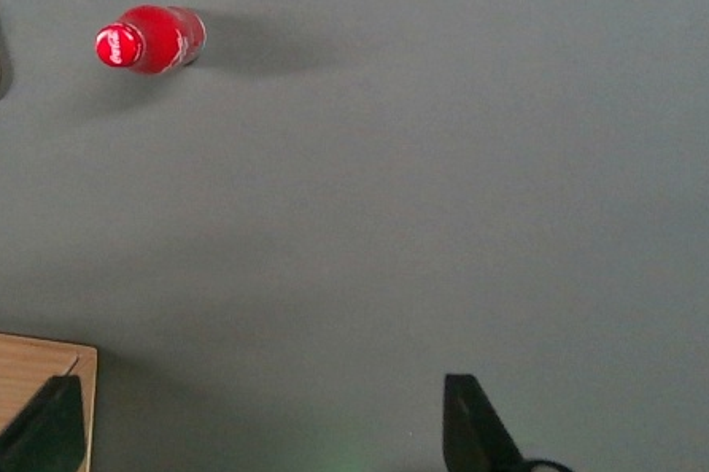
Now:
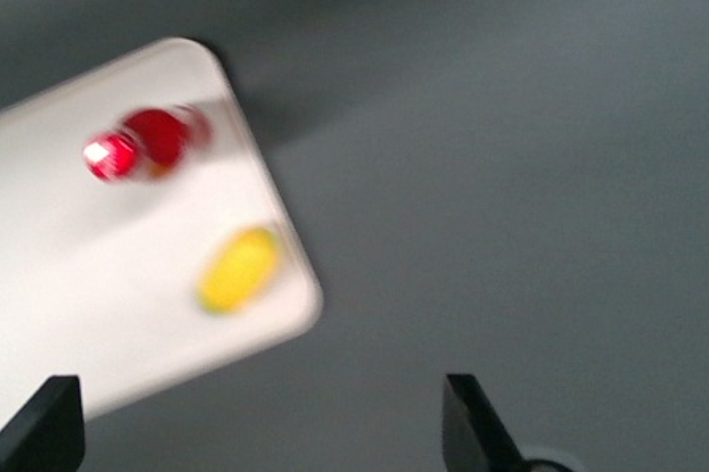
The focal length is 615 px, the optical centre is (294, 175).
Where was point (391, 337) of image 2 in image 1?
[63, 139]
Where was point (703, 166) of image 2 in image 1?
[367, 51]
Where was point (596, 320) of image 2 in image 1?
[248, 167]
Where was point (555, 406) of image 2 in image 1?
[198, 235]
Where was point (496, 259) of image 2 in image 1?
[167, 91]
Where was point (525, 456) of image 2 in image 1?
on the gripper
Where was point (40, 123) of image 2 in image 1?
out of view
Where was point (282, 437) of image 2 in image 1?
out of view
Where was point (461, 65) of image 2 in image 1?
out of view
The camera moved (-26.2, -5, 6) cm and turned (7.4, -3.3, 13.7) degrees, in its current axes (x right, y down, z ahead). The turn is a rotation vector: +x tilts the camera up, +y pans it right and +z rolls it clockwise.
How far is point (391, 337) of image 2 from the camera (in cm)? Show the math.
Same point in image 1: (63, 139)
Lens distortion: small
With the camera's turn undone = (63, 139) rotated by (-7.4, 3.3, -13.7) degrees = (108, 269)
Shift in x = 108 - 391 = -283 px
Pixels from centre = 108 - 294 = -186 px
Depth = (focal length * move right - pixels from centre * move ahead) / shift = (615 * (-26.2) - (-186) * 6) / (-283) = (-16113 - (-1116)) / (-283) = -14997 / (-283) = 53.0 cm
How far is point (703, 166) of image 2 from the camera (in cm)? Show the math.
Same point in image 1: (367, 51)
Lens distortion: small
With the camera's turn undone = (367, 51) rotated by (-7.4, 3.3, -13.7) degrees = (379, 113)
Shift in x = 379 - 703 = -324 px
Pixels from centre = 379 - 294 = 85 px
Depth = (focal length * move right - pixels from centre * move ahead) / shift = (615 * (-26.2) - 85 * 6) / (-324) = (-16113 - 510) / (-324) = -16623 / (-324) = 51.3 cm
